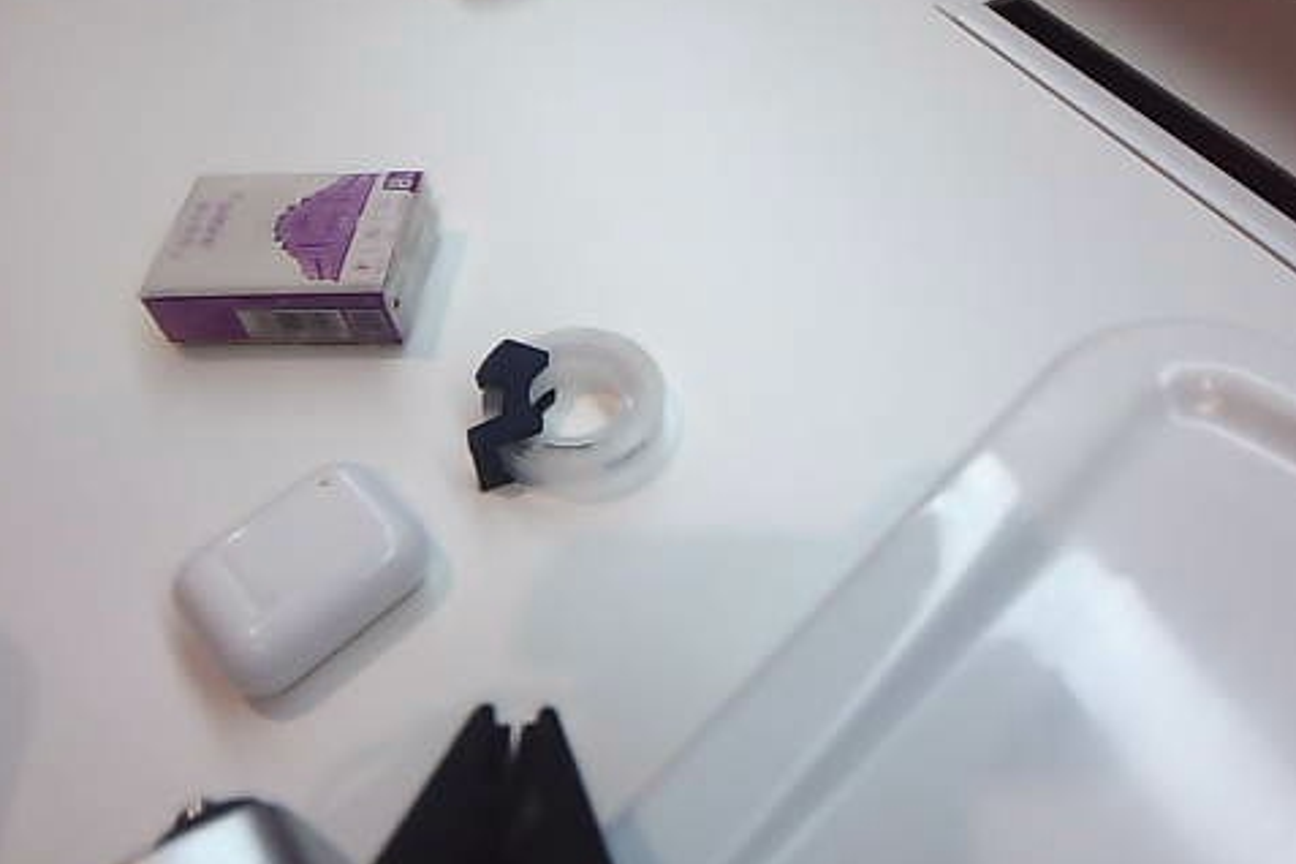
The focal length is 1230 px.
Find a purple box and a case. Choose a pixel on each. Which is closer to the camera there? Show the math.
Purple box: at (286, 259), depth ≈ 36.1 cm
Case: at (300, 574), depth ≈ 29.3 cm
Depths: 29.3 < 36.1
Closer to the camera: case
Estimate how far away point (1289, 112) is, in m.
0.40
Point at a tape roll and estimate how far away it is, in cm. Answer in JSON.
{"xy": [580, 411], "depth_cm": 33.4}
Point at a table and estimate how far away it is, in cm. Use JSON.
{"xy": [25, 177], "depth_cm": 45.6}
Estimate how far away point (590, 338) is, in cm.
34.8
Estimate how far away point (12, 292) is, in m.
0.41
